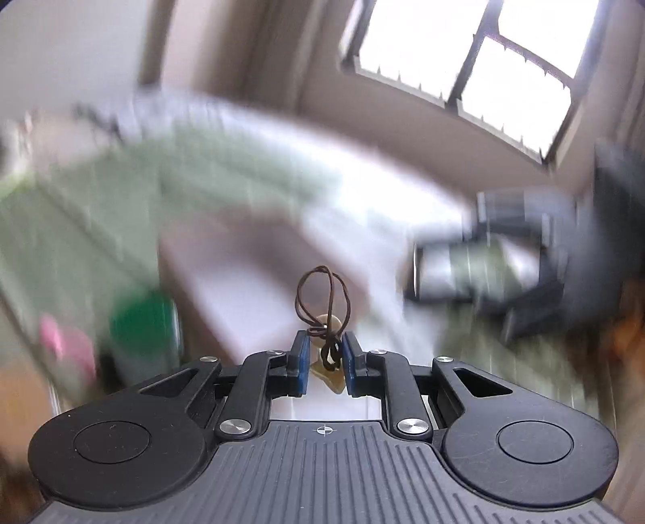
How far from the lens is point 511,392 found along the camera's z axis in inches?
2.66

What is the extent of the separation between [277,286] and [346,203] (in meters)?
0.318

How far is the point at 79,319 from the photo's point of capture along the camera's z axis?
10.68 inches

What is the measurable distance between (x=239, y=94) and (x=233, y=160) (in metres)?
1.341

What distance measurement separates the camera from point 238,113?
1.032 meters

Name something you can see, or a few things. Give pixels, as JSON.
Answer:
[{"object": "window", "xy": [467, 60]}, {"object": "small hair tie", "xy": [327, 322]}]

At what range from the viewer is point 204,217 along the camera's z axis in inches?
18.99

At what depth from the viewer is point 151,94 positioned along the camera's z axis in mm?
1028

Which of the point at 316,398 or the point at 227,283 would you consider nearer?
the point at 316,398

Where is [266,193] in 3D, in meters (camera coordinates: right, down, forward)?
(-0.119, -0.148, 0.593)

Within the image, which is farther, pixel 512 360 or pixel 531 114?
pixel 531 114

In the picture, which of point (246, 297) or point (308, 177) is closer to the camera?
point (246, 297)

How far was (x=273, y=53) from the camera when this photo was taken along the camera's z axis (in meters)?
1.454

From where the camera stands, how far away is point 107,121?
0.697 metres

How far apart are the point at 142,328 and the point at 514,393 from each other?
270mm

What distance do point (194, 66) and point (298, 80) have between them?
62.3 cm

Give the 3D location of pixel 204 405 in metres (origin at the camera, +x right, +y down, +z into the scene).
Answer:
(-0.034, 0.039, 0.074)

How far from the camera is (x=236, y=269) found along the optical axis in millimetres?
415
